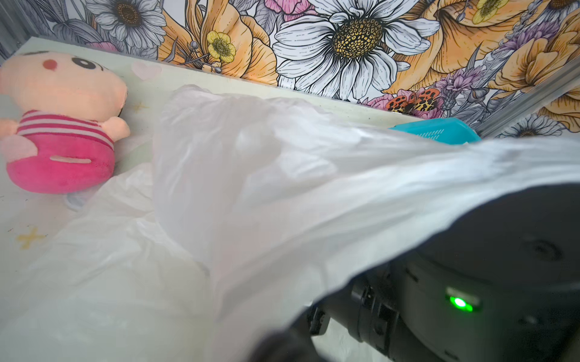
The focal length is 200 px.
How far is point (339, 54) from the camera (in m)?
0.463
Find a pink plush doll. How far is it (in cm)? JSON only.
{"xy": [69, 94], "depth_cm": 24.3}
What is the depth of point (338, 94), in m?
0.549
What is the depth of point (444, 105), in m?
0.606
